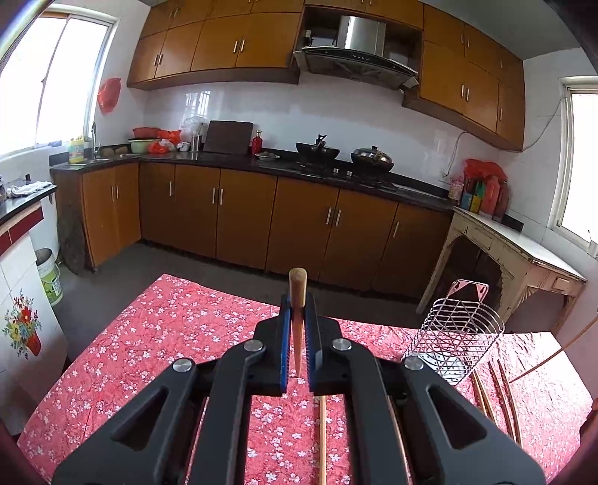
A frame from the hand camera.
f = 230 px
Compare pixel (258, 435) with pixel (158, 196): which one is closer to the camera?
It looks like pixel (258, 435) is nearer.
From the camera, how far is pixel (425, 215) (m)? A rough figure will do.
I'd say 1.3 meters.
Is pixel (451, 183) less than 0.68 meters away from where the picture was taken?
Nope
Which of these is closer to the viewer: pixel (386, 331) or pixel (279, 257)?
Pixel (386, 331).
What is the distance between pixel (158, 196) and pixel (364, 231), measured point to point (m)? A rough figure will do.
Roughly 1.5 meters in a straight line.
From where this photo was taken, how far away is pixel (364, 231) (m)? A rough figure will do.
About 1.4 meters.
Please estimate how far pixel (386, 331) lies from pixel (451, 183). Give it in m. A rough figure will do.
Best guess: 1.9 meters.
